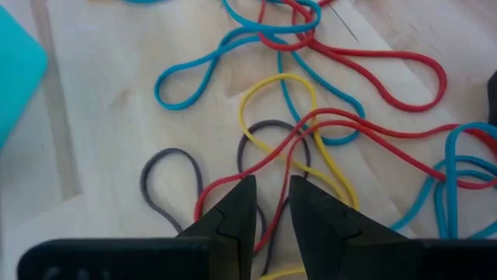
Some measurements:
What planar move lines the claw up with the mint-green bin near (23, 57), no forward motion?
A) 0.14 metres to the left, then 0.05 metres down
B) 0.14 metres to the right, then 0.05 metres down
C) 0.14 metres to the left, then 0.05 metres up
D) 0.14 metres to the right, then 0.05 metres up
C
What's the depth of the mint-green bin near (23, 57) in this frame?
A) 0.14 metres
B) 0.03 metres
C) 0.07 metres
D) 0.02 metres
A
